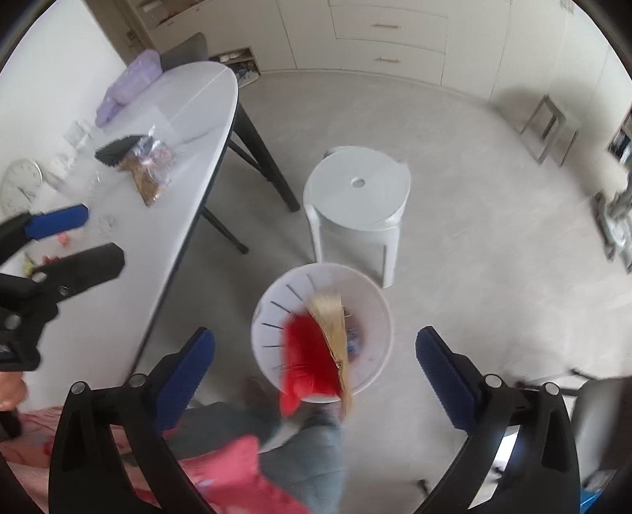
Point x=270, y=296 is at a depth of 456 millimetres.
From the camera, point x=409, y=386 is more distant than point x=126, y=311 by 539 millimetres.
Measured in 3D, the distance from point x=336, y=142 to point x=126, y=311 is 1310 millimetres.
Measured from the camera, the closer of point x=334, y=191 and point x=352, y=257 is point x=334, y=191.
The segment joining point x=392, y=329 and point x=334, y=191 has a length of 389 millimetres.
Along the optical axis, point x=336, y=142 is offset behind point x=392, y=329 by 898 millimetres.
Measured point to point, point x=409, y=386 and point x=270, y=296 are 678 millimetres apart.
